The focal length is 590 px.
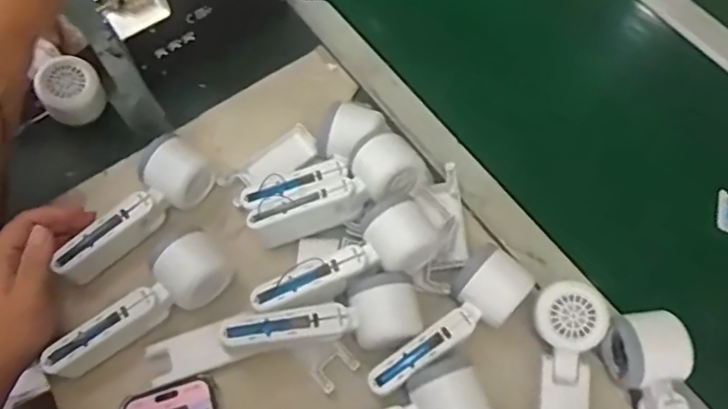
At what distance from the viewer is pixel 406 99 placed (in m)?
0.64

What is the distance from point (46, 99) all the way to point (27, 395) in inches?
14.57

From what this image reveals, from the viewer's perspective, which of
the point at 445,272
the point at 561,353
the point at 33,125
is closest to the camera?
the point at 561,353

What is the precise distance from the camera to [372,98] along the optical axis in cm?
63.9

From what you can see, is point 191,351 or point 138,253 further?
point 138,253

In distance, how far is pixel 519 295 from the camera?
504 mm

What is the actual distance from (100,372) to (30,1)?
0.32 meters

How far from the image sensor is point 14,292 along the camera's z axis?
1.527 ft

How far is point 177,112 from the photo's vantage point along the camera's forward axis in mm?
673

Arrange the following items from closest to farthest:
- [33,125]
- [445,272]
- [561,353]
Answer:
[561,353]
[445,272]
[33,125]

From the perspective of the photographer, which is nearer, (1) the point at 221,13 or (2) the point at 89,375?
(2) the point at 89,375

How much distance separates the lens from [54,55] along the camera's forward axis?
600mm

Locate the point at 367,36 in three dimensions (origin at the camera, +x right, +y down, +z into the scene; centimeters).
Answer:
(0.4, -19.6, 69.1)

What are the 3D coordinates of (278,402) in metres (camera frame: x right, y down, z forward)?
(-0.073, 0.168, 0.504)

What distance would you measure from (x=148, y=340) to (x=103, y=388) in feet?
0.17

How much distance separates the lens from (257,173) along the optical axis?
607 mm

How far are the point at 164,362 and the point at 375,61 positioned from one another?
1.253ft

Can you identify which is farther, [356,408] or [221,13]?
[221,13]

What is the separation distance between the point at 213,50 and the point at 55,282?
0.29m

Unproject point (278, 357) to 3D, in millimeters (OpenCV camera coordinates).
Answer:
(-74, 133, 513)

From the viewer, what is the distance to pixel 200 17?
61.4cm

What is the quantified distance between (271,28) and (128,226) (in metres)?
0.28

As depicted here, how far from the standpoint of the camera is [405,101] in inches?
25.08
